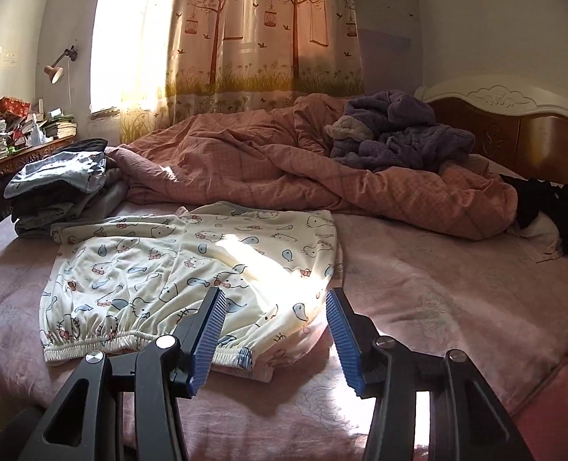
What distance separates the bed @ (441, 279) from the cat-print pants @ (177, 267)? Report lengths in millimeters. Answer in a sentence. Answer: The 3D distance between the bed @ (441, 279) and the cat-print pants @ (177, 267) comes to 401 mm.
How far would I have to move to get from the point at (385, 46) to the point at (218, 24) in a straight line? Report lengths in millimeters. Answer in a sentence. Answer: A string stretched from the point at (385, 46) to the point at (218, 24) would measure 1060 mm.
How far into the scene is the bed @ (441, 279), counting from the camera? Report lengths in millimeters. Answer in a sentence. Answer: The distance between the lens and the bed @ (441, 279) is 332 mm.
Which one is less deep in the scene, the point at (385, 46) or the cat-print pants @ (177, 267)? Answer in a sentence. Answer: From the camera's viewpoint, the closer of the point at (385, 46) and the cat-print pants @ (177, 267) is the cat-print pants @ (177, 267).
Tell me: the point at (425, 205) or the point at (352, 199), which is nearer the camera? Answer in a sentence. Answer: Of the point at (425, 205) and the point at (352, 199), the one in front from the camera's view is the point at (425, 205).
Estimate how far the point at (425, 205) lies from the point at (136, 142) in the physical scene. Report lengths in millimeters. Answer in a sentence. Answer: The distance from the point at (136, 142) to the point at (425, 205) is 1199 mm.
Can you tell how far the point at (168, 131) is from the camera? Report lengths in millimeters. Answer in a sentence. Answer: The point at (168, 131) sits 1113 mm from the camera.
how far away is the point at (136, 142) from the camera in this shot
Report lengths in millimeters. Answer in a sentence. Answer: The camera sees the point at (136, 142) at a depth of 1018 mm.
